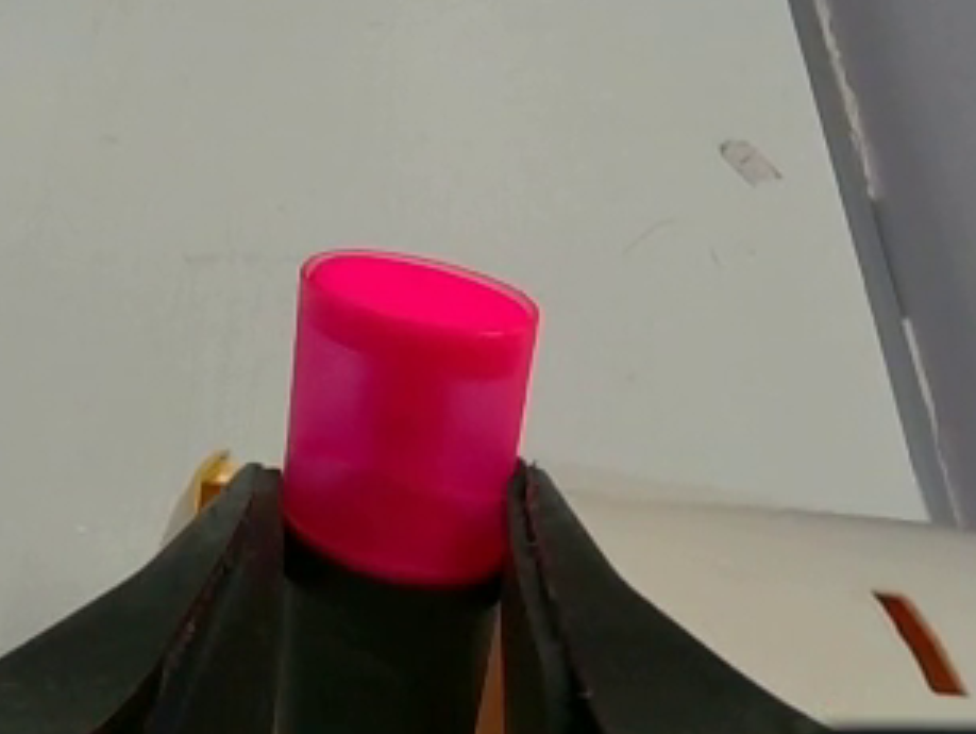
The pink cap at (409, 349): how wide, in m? 0.025 m.
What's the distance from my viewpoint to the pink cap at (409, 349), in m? 0.128 m.
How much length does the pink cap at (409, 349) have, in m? 0.035 m.
